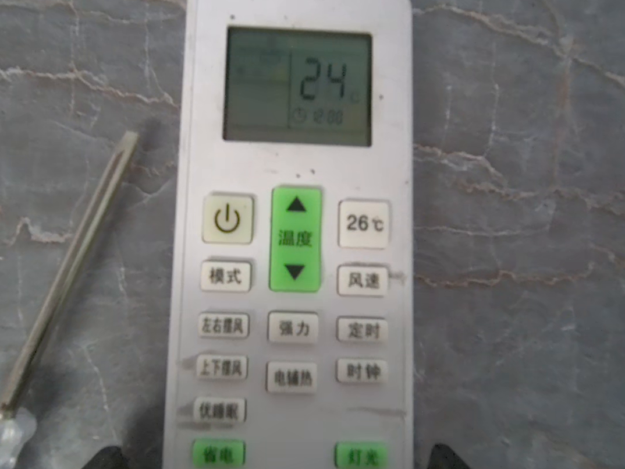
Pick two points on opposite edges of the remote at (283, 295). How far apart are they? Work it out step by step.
True span ≈ 5.5 cm
Opposite edges: (172, 295), (411, 296)
Apparent span = sqrt((411 - 172)^2 + (296 - 295)^2) = 239 px
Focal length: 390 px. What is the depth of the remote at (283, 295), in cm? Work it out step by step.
Depth = focal length * true span / apparent span = 390 * 5.5 / 239 = 9.0 cm
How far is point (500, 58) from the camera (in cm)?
11.3
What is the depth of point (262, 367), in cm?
8.8
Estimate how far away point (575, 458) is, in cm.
10.4
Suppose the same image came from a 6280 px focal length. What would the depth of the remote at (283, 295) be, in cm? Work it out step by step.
Depth = focal length * true span / apparent span = 6280 * 5.5 / 239 = 144.5 cm
